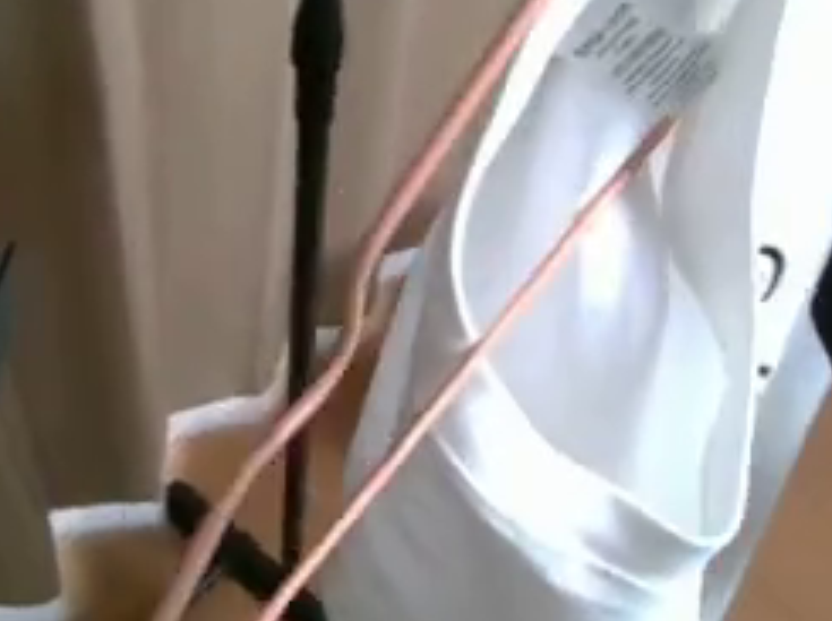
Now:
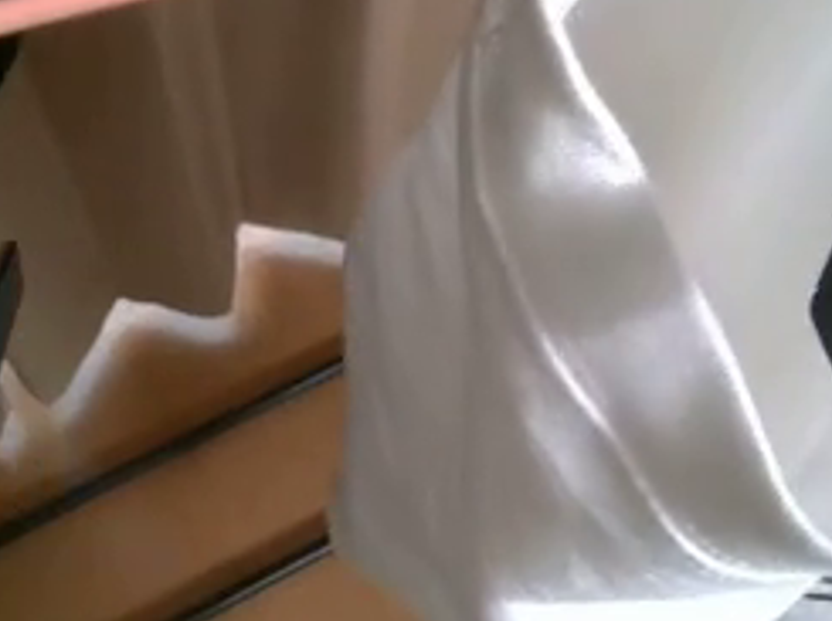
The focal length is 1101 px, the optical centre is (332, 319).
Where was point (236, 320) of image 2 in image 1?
[66, 600]
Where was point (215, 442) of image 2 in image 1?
out of view
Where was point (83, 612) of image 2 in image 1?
out of view
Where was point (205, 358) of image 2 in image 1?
out of view
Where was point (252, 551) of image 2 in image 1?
out of view
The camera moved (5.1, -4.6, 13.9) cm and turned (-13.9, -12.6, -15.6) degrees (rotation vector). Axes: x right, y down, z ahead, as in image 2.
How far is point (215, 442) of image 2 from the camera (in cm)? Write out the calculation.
In image 1: out of view, so can't triangulate
Estimated depth ≈ 116.3 cm
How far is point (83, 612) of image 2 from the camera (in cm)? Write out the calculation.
In image 1: out of view, so can't triangulate
Estimated depth ≈ 108.3 cm
